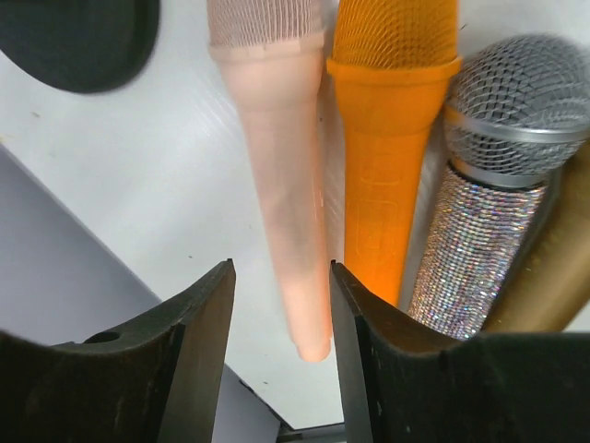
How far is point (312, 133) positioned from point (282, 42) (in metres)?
0.04

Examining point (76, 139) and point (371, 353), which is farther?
point (76, 139)

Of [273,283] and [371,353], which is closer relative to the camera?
[371,353]

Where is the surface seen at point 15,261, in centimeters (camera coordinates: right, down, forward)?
(-22.2, 2.8, 28.0)

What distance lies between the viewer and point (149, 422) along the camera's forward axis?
0.07 meters

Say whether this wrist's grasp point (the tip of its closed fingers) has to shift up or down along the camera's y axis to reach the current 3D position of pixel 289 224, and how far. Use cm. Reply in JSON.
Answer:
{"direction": "up", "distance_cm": 1.9}

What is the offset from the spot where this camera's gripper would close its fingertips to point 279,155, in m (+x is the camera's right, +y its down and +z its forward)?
(-0.001, -0.050, 0.012)

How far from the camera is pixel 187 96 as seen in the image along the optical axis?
0.659 ft

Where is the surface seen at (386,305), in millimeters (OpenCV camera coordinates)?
(24, 22, 98)

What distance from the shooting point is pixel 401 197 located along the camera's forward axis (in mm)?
161

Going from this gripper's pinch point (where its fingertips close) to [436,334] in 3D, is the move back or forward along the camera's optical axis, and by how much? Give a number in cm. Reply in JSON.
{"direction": "back", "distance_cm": 7.2}

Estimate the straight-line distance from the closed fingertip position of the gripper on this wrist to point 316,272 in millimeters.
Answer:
60

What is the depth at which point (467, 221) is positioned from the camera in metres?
0.15

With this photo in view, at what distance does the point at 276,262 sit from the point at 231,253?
59 mm

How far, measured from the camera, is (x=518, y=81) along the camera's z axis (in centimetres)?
12.3

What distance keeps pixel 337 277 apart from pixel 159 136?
6.08 inches

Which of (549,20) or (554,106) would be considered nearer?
(554,106)

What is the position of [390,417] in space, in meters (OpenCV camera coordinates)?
(0.016, 0.034, 0.063)

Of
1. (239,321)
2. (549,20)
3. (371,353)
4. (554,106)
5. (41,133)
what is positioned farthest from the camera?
(239,321)

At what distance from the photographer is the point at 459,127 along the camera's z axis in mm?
132

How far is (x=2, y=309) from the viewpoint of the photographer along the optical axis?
0.26 meters

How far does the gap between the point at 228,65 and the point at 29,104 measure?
17.8 centimetres

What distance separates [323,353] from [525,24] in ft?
0.70

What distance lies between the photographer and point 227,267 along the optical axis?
0.14 m

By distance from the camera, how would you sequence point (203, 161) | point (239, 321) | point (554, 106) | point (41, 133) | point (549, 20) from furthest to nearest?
1. point (239, 321)
2. point (41, 133)
3. point (203, 161)
4. point (549, 20)
5. point (554, 106)

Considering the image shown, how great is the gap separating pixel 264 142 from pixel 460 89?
0.08 m

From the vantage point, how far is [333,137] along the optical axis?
18.9 cm
